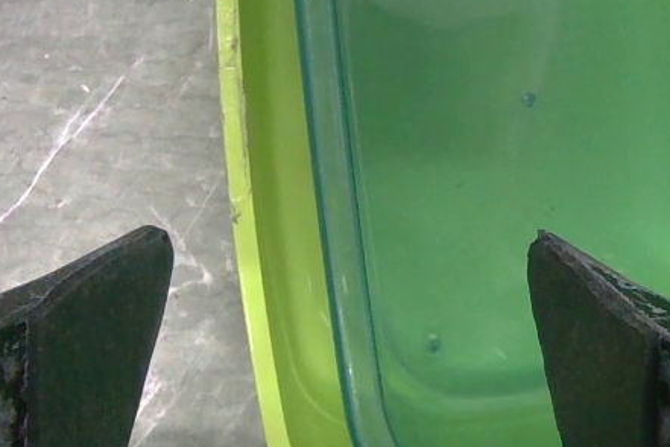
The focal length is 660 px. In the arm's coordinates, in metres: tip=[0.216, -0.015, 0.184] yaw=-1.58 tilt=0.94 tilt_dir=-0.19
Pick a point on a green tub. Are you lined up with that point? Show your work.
Green tub: pixel (578, 69)
Spot straight below the gripper: (277, 212)
Error right in the picture ≈ 0.164 m
Error up in the picture ≈ 0.079 m
Picture right, in the arm's axes = (cos(yaw), sin(yaw)) = (cos(-1.58), sin(-1.58)) = (-0.009, -1.000)
Picture up, in the arm's axes = (-sin(yaw), cos(yaw)) = (1.000, -0.009)
Move = error right × picture right + error up × picture up = 0.164 × (-0.009, -1.000) + 0.079 × (1.000, -0.009) = (0.078, -0.165) m
Target = tip + move = (0.216, -0.015) + (0.078, -0.165) = (0.294, -0.180) m
Length of the move = √(0.078² + (-0.165)²) = 0.183 m
Lined up (within 0.02 m)? 0.183 ≥ 0.02, so no
